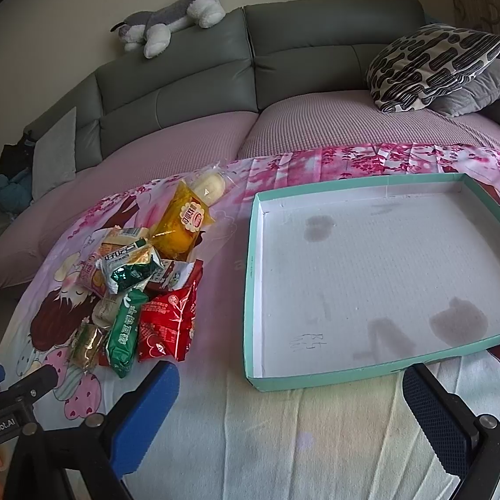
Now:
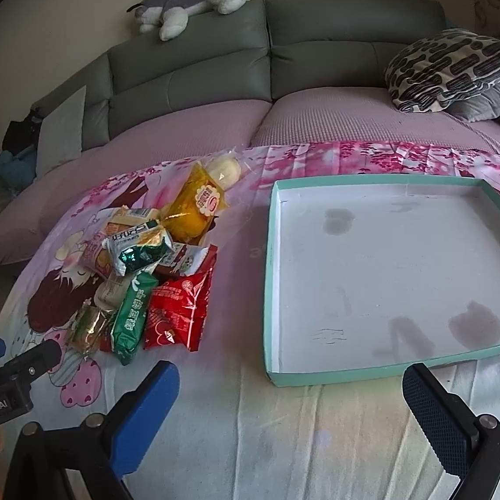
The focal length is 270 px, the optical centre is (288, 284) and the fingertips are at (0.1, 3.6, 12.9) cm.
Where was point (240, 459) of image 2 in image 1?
[228, 461]
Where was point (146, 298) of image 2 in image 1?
[137, 313]
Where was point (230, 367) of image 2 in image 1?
[217, 375]
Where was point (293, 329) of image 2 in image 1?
[275, 336]
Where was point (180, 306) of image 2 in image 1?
[167, 320]
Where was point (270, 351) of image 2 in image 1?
[251, 359]
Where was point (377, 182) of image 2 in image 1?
[358, 186]
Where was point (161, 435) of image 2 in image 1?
[159, 438]
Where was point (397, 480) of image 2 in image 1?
[380, 479]
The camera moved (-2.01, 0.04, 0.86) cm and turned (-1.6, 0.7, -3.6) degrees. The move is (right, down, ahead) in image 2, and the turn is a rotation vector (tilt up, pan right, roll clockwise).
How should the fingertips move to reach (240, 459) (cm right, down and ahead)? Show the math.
Match in image 1: (228, 461)
Lens distortion: too large to triangulate
Depth by eye: about 15.5 cm
Right of the camera: about -3.3 cm
Down from the camera: about 12.0 cm
From the fingertips = (right, down, depth) - fingertips = (-3.3, 12.0, 15.5) - (0.1, 3.6, 12.9) = (-3.4, 8.4, 2.6) cm
Would closing now pinch that exact spot? no
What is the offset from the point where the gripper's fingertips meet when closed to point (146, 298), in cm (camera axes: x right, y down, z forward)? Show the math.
Match in image 1: (137, 313)
Lens distortion: too large to triangulate
Depth by eye: about 21.3 cm
Right of the camera: about -12.5 cm
Down from the camera: about 1.2 cm
From the fingertips = (right, down, depth) - fingertips = (-12.5, 1.2, 21.3) - (0.1, 3.6, 12.9) = (-12.6, -2.4, 8.4) cm
Would closing now pinch that exact spot? no
